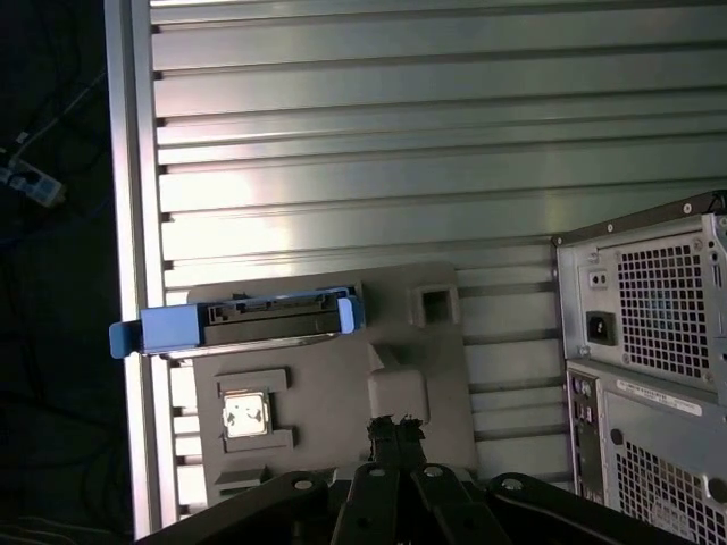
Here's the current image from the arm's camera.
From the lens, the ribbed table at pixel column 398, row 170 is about 37.3 centimeters away.
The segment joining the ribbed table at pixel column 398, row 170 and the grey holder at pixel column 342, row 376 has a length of 17.4 centimeters.
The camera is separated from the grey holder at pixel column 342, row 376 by 35.9 centimeters.
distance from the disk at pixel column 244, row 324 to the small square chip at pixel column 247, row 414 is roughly 15.9 centimeters
